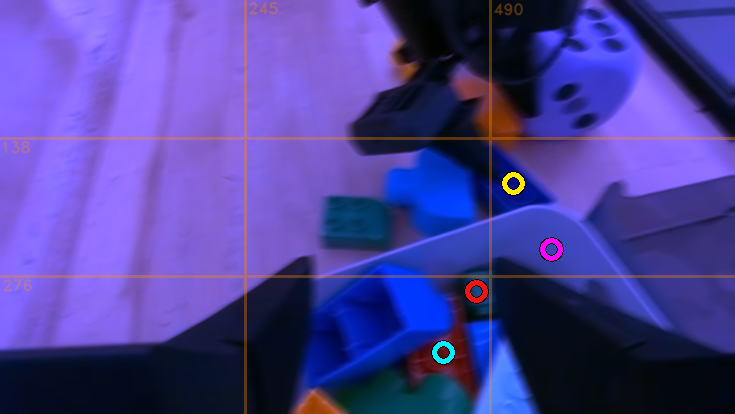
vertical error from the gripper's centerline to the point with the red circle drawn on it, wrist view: down by 6.0 centimeters
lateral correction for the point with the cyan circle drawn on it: right
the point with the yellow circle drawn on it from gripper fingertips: 18.5 centimeters
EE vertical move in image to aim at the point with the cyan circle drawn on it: down
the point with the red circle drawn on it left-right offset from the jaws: right by 5.0 centimeters
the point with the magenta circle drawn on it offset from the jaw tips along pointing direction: 8.4 centimeters
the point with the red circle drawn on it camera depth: 20.8 centimeters
